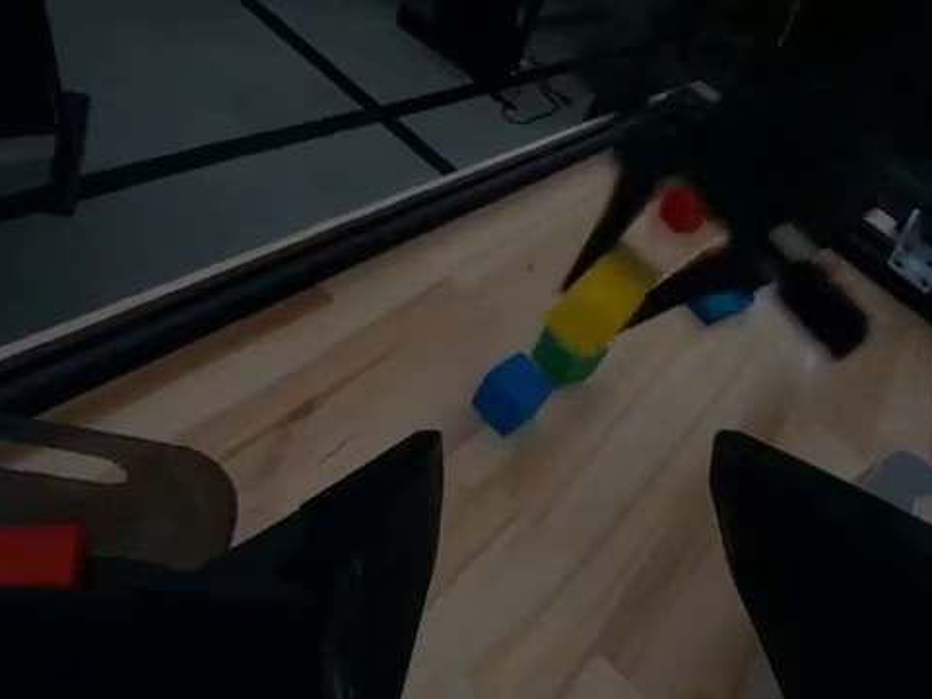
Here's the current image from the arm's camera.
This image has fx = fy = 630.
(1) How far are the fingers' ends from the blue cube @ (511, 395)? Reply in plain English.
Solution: Approximately 23.3 centimetres.
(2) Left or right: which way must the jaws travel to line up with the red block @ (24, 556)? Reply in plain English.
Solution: Left for the red block @ (24, 556).
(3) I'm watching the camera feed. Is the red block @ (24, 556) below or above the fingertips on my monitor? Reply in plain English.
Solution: In the picture, the red block @ (24, 556) is below the fingertips.
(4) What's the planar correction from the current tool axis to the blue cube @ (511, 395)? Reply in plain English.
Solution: Move the gripper 1.8 centimetres left and 8.2 centimetres down.
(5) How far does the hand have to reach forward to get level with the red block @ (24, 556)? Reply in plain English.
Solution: Around 7.3 centimetres to go.
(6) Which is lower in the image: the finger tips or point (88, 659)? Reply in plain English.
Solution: In the image, point (88, 659) appears lower than the finger tips.
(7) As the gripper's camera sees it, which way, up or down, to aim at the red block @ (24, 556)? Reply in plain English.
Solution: I'd say down.
